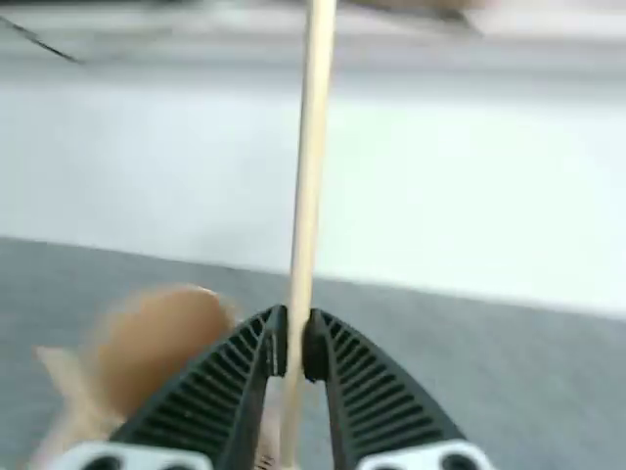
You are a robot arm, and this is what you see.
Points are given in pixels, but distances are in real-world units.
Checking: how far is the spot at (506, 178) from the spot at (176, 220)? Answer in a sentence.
I get 33.0 centimetres.

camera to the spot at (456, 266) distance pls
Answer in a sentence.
That's 43.5 centimetres.

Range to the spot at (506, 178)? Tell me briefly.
Around 36.6 centimetres.

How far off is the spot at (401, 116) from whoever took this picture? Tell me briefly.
Around 34.8 centimetres.

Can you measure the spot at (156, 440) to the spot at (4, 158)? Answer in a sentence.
They're about 51.3 centimetres apart.

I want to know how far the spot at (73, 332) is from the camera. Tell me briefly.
About 43.8 centimetres from the camera.

